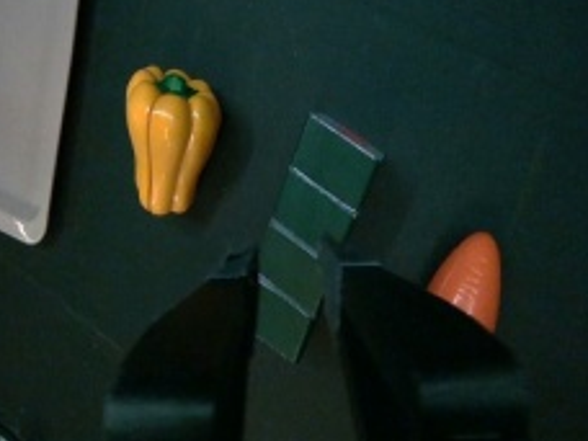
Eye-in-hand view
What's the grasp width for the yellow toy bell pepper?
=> 4.3 cm
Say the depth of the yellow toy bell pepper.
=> 20.2 cm
